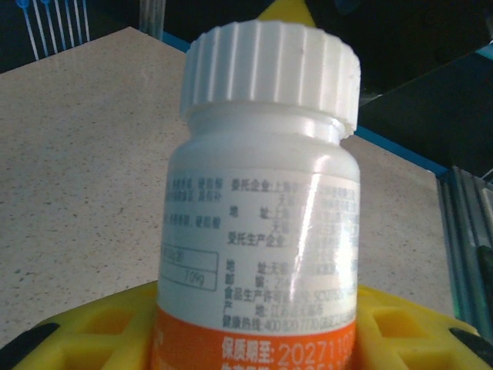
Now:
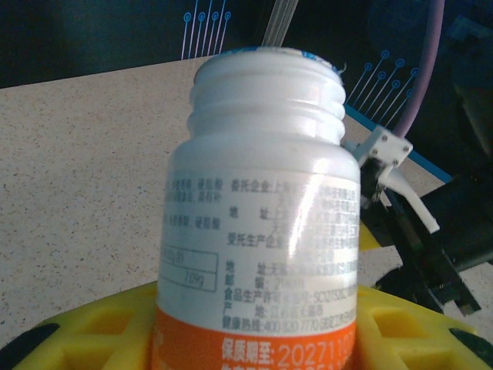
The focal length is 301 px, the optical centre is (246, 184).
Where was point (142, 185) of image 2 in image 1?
[22, 265]
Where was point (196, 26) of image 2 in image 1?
[42, 12]
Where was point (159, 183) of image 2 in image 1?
[46, 253]
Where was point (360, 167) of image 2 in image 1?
hidden
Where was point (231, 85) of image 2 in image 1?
moved
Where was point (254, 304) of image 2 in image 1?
moved
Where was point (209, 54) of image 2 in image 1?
[74, 45]
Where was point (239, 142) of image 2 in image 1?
moved
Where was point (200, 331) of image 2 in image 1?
on the gripper
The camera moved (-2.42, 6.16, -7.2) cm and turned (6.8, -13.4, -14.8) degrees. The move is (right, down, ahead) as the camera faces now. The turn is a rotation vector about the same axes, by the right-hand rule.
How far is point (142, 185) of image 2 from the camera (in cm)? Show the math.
Same point in image 1: (22, 265)
Lens distortion: small
Without the rotation = (22, 265) rotated by (-6.8, 13.4, 14.8) degrees = (97, 245)
Disparity in y = 245 − 185 = 60 px
Pixels from centre = 245 − 184 = 61 px
Depth = (focal length × move down − pixels from centre × move ahead) ÷ disparity = (301 × 6.16 − 61 × (-7.2)) ÷ 60 = (1854.16 − (-439.2)) ÷ 60 = 2293.36 ÷ 60 = 38.2 cm
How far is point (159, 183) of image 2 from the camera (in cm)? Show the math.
Same point in image 1: (46, 253)
Lens distortion: small
Without the rotation = (46, 253) rotated by (-6.8, 13.4, 14.8) degrees = (118, 240)
Disparity in y = 240 − 183 = 57 px
Pixels from centre = 240 − 184 = 56 px
Depth = (focal length × move down − pixels from centre × move ahead) ÷ disparity = (301 × 6.16 − 56 × (-7.2)) ÷ 57 = (1854.16 − (-403.2)) ÷ 57 = 2257.36 ÷ 57 = 39.6 cm
